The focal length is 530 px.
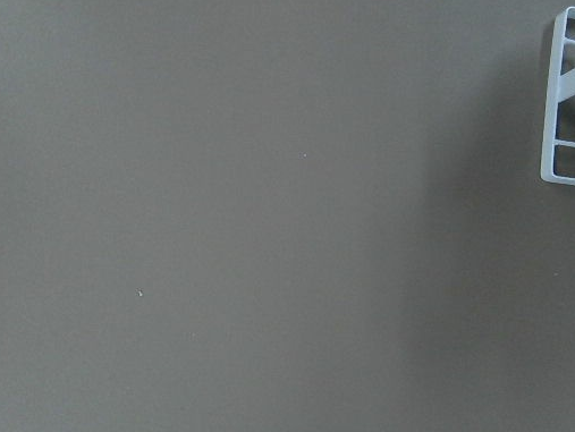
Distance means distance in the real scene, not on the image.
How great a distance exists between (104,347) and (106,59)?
204 millimetres

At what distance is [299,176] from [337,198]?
32mm

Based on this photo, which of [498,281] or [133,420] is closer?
[133,420]

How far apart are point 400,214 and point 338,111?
0.089 meters

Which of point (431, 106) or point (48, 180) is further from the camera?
point (431, 106)

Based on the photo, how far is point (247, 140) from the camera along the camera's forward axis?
38.3 centimetres

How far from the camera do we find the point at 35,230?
1.188 feet

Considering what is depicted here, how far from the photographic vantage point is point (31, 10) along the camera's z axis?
380 mm

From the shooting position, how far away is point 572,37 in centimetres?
41.5

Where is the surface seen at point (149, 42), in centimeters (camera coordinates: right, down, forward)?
(-10.1, -12.6, 38.5)

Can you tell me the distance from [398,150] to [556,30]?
0.524 ft

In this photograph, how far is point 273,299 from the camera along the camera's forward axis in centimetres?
37.1

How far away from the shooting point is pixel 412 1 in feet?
1.335

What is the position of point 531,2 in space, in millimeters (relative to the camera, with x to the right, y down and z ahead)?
(190, -166, 416)

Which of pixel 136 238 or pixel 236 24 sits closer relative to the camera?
pixel 136 238

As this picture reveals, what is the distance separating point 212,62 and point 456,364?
28.1cm

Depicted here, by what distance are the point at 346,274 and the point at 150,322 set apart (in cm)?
14.2

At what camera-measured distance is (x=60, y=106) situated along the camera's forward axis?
374mm

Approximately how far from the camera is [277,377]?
36.5 centimetres

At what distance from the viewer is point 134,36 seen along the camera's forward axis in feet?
1.261

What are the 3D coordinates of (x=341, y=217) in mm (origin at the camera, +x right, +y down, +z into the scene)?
(39, 1, 383)
